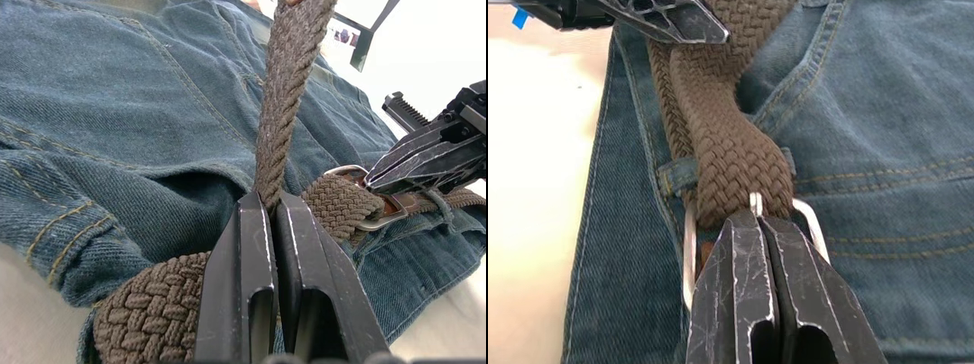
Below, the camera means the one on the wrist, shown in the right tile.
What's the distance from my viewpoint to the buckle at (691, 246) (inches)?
That's 4.1 in.
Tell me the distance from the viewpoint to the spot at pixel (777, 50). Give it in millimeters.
The depth is 187 mm.
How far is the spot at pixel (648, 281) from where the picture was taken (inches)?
I'd say 4.7 in.
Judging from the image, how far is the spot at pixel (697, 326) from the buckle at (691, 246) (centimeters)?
Estimated: 4.5 cm.
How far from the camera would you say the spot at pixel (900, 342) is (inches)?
It's about 4.0 in away.
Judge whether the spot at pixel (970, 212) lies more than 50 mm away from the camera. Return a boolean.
true
